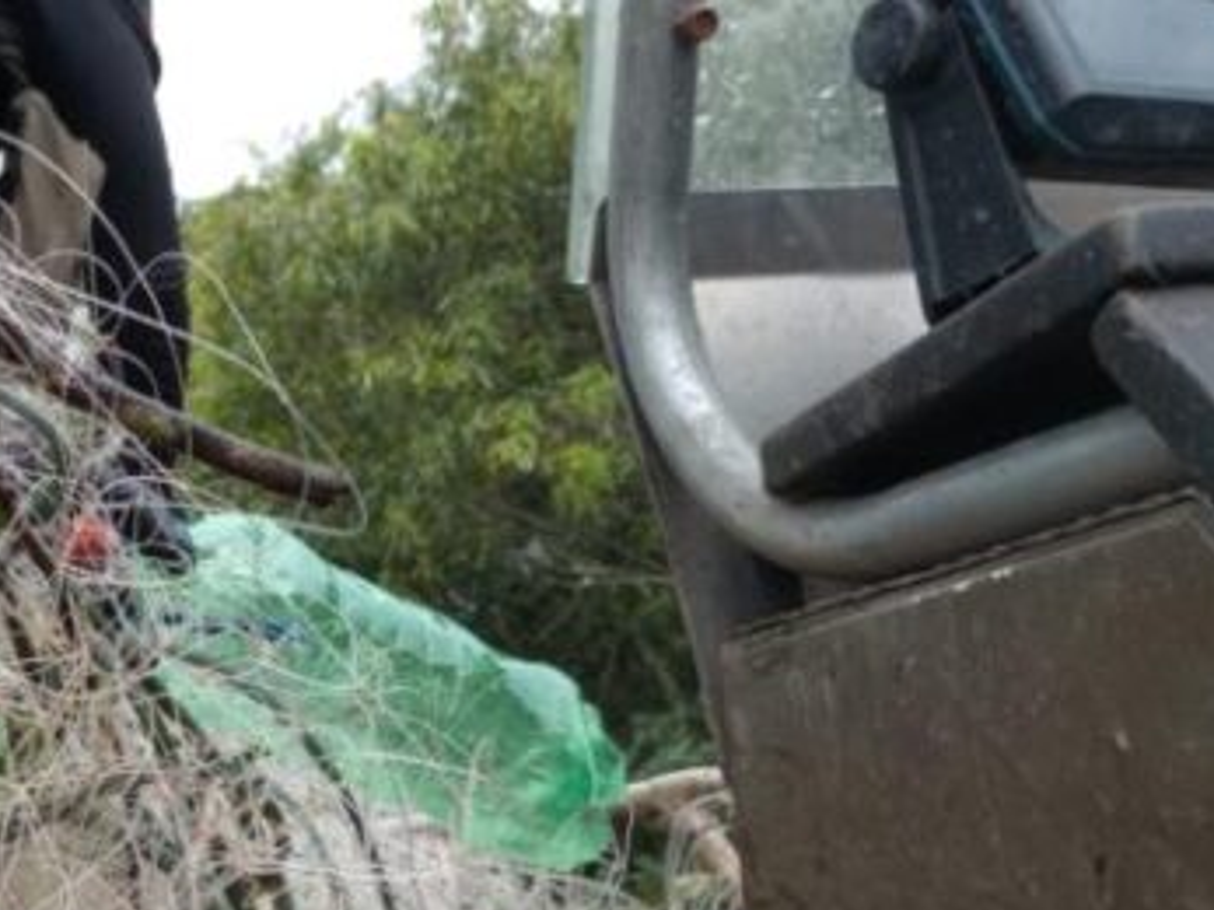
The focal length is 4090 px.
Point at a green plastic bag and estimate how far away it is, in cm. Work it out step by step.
Location: (386, 698)
Endpoints: (169, 579), (610, 827)
Size in pixels = sqrt((610 - 169)^2 + (827 - 579)^2) = 506 px
Actual size ≈ 38.0 cm
Depth = focal length * actual size / size in pixels = 4090 * 38.0 / 506 = 307.2 cm
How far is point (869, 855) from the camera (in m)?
2.531
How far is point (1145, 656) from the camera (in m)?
2.285
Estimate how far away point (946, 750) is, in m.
2.454
